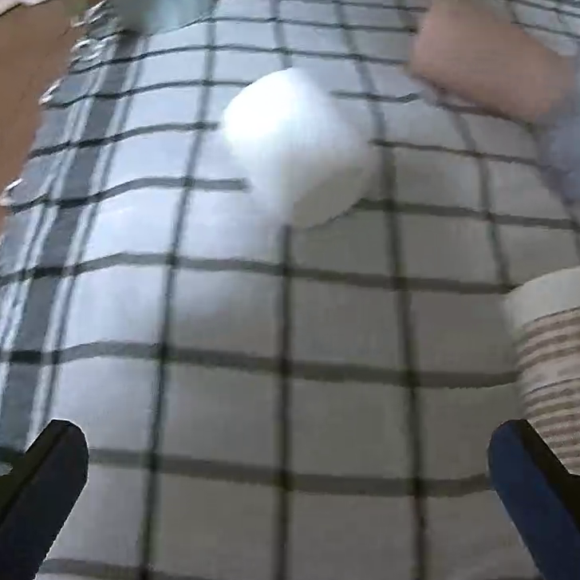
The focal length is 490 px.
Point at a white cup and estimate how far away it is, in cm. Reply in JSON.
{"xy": [300, 151], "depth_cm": 23.0}
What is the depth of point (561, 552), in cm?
6.7
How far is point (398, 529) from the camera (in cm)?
18.7
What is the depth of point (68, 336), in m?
0.24
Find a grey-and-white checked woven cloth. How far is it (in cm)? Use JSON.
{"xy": [286, 522], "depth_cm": 19.1}
